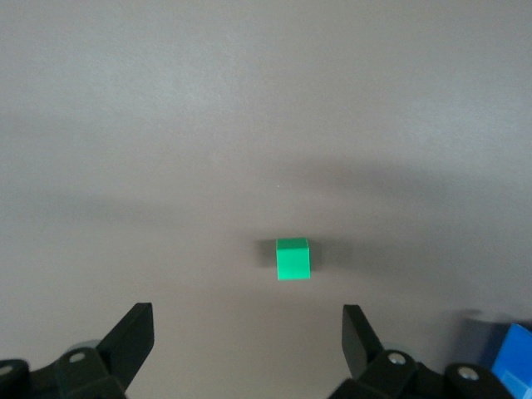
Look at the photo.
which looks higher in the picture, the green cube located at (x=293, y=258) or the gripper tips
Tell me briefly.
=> In the picture, the green cube located at (x=293, y=258) appears higher than the gripper tips.
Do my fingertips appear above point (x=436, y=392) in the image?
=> Yes.
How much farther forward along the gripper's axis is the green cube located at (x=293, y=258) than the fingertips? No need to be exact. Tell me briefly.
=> 164 millimetres ahead.
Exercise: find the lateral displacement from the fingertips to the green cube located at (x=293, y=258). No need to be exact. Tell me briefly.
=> Estimate: 35 millimetres right.
